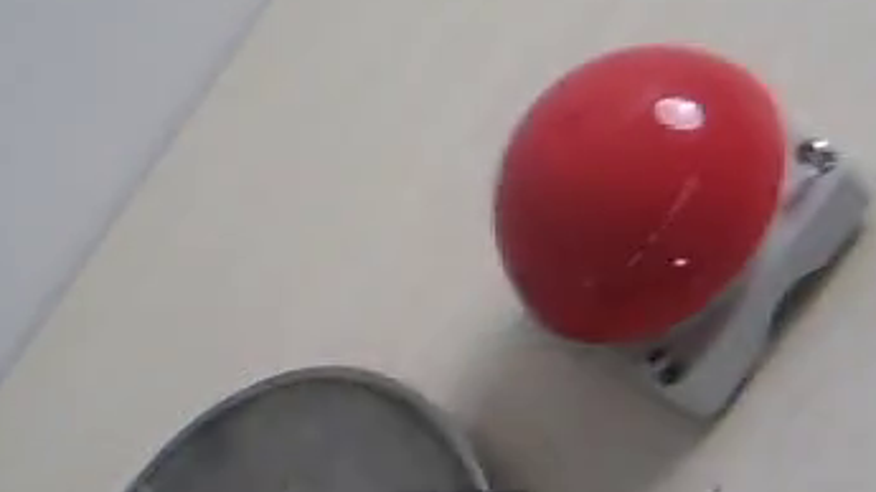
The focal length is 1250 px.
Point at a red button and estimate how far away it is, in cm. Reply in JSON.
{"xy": [641, 186], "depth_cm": 32.1}
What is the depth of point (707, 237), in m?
0.321
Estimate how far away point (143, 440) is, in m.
0.500
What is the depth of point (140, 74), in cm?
59.3
